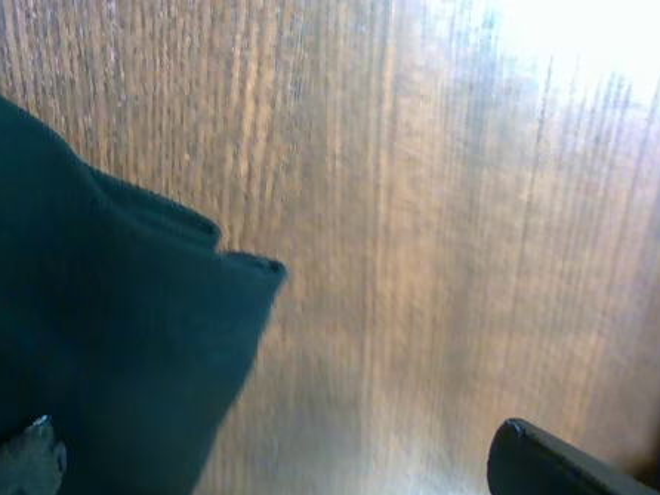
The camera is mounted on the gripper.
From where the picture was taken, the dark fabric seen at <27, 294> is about 5 inches away.
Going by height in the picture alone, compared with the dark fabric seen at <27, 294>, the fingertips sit lower.
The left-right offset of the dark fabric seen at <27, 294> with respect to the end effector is 3 inches to the left.
